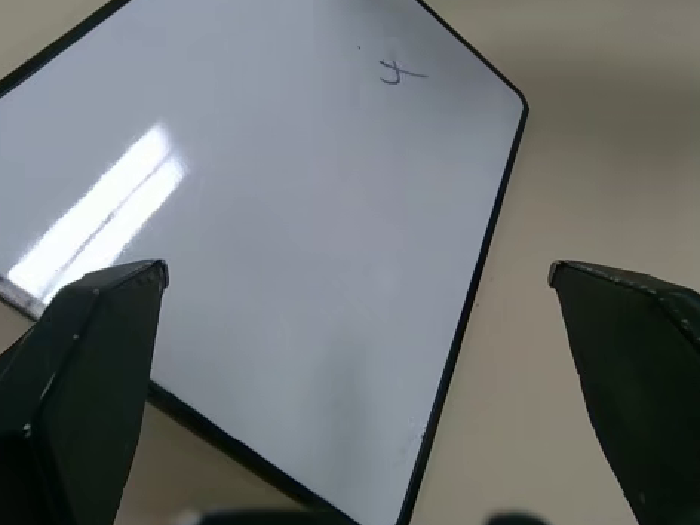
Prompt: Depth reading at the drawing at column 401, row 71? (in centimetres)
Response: 30.1

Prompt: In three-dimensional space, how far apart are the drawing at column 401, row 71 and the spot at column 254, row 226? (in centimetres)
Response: 13.7

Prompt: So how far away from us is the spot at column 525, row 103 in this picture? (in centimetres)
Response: 35.9

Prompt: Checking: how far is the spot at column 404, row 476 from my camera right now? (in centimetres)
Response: 21.0

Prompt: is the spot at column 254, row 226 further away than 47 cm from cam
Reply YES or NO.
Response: NO

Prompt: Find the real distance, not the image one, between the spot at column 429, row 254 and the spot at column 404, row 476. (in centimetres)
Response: 9.6

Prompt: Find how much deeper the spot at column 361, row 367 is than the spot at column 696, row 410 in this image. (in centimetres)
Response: 14.8

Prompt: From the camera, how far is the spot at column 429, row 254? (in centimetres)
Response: 26.1

